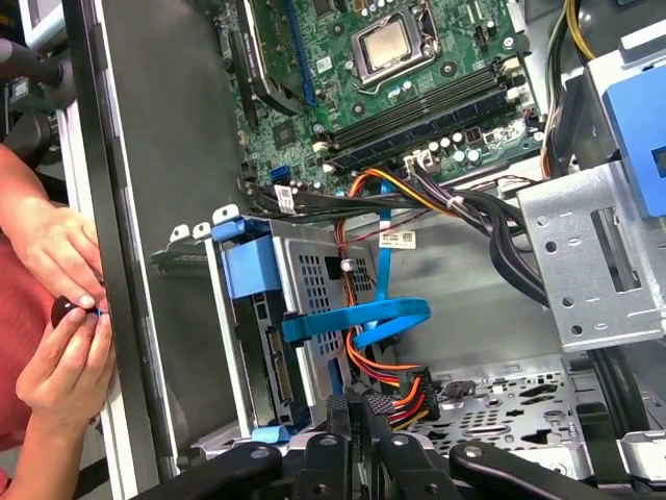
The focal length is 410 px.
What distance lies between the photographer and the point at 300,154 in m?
0.365

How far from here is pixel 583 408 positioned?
0.137 m

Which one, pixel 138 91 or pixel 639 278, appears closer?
pixel 639 278

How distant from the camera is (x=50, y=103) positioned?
21.91 inches

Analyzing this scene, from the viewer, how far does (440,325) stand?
327mm

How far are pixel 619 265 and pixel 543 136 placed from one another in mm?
166

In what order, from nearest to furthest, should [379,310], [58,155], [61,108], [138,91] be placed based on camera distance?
[379,310] → [138,91] → [61,108] → [58,155]

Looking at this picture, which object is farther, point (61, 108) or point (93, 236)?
point (61, 108)

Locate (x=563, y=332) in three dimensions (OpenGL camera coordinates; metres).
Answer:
(0.083, -0.027, -0.147)

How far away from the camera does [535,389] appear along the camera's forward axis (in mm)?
257

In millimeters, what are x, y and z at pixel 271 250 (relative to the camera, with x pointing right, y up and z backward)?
(-32, 3, -220)

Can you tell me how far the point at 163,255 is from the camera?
0.247m

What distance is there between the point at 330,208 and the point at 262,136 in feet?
0.469

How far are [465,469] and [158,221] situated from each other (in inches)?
8.99

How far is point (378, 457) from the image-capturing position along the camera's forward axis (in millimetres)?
105

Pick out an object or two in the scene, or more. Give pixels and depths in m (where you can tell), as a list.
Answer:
- flat blue data cable [364,318]
- disk [274,364]: 0.212 m

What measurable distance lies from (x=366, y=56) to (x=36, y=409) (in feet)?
1.618

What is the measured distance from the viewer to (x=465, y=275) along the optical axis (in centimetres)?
32.0
